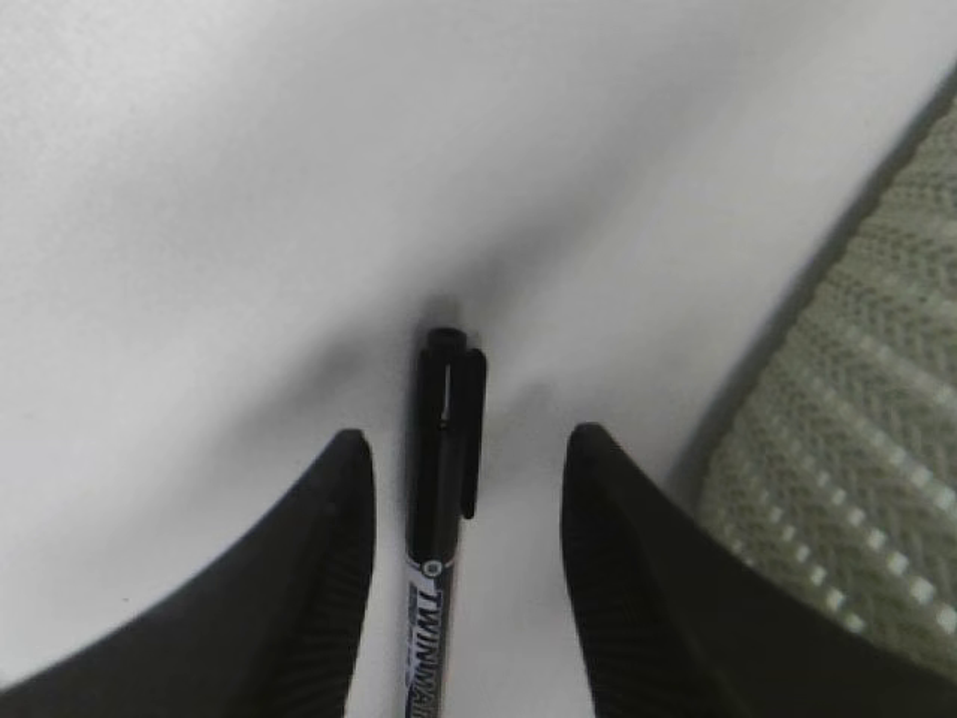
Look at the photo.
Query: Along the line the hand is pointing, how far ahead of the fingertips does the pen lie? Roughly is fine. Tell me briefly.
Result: Something like 2cm.
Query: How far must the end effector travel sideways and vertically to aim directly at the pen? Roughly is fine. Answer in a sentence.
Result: Go 0cm to the left and 1cm up.
